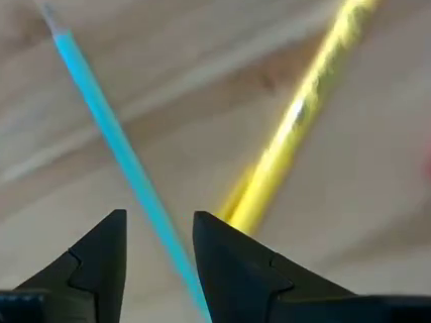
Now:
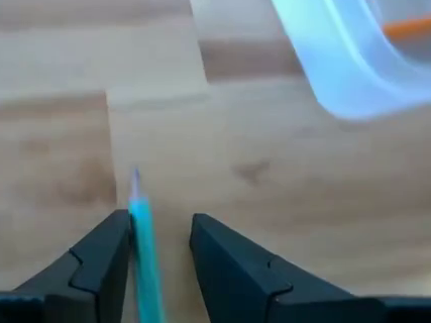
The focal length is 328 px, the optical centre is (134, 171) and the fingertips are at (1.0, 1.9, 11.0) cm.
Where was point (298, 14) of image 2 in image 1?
out of view
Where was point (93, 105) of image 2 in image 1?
out of view
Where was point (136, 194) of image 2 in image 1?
[56, 31]
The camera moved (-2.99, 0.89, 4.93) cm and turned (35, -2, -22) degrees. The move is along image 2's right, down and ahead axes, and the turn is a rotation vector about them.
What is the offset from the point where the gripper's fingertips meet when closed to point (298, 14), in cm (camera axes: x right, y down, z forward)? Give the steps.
Same point in image 1: out of view, so can't triangulate
Depth by eye ≈ 11.5 cm
Right of the camera = (x - centre x) · depth / focal length = (298 - 134) · 11.5 / 328 = 5.8 cm
Down from the camera = (y - centre y) · depth / focal length = (14 - 171) · 11.5 / 328 = -5.5 cm
Offset = (right, down, depth) - fingertips = (5.8, -5.5, 11.5) - (1.0, 1.9, 11.0) = (4.8, -7.4, 0.5) cm
Is that point where the fingertips would close? no
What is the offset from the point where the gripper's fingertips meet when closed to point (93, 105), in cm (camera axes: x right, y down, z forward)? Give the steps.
Same point in image 1: out of view, so can't triangulate
Depth by eye ≈ 10.6 cm
Right of the camera = (x - centre x) · depth / focal length = (93 - 134) · 10.6 / 328 = -1.3 cm
Down from the camera = (y - centre y) · depth / focal length = (105 - 171) · 10.6 / 328 = -2.1 cm
Offset = (right, down, depth) - fingertips = (-1.3, -2.1, 10.6) - (1.0, 1.9, 11.0) = (-2.3, -4.0, -0.4) cm
Is that point where the fingertips would close? no
